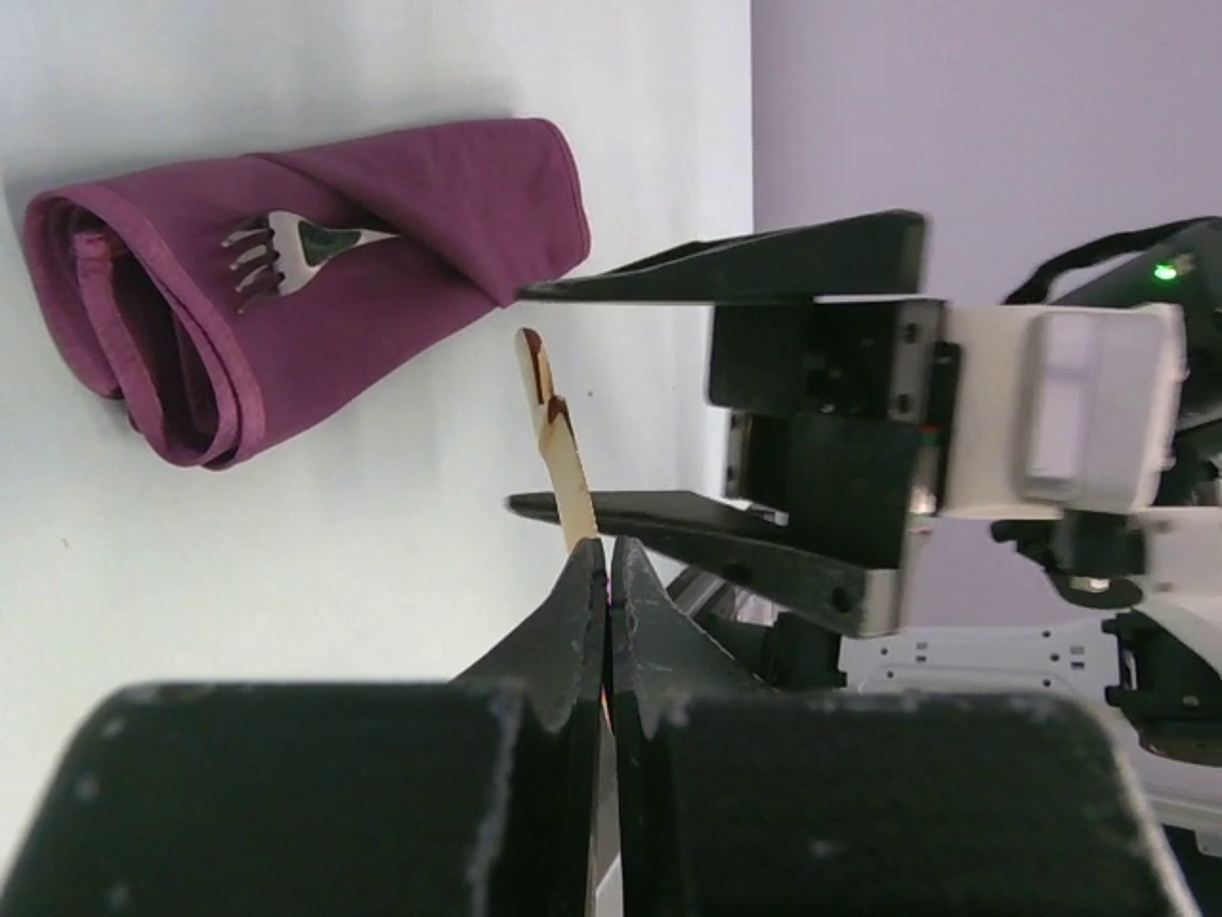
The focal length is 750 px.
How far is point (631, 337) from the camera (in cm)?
53.5
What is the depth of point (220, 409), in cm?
19.8
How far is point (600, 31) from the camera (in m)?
0.47
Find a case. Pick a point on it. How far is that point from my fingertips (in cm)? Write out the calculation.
Where the fingertips would meet: at (608, 553), depth ≈ 14.9 cm
Case: at (306, 289), depth ≈ 25.4 cm
Forward = object depth - fingertip depth = 25.4 - 14.9 = 10.5 cm
Right of the fingertips ≈ -10.5 cm
Down from the fingertips ≈ -7.8 cm
Total distance = √(forward² + right² + down²) = √(10.5² + (-10.5)² + (-7.8)²) = 16.8 cm
